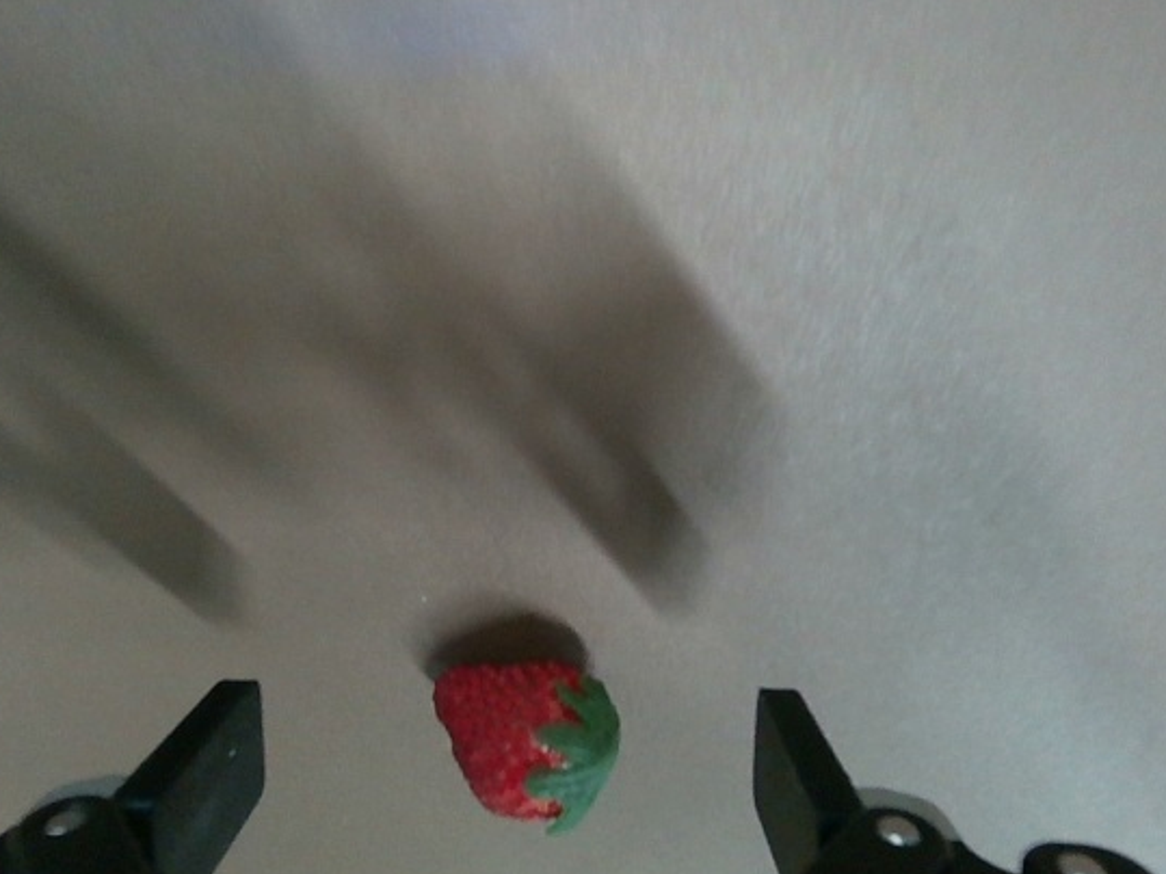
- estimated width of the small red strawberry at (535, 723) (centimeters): 3.3
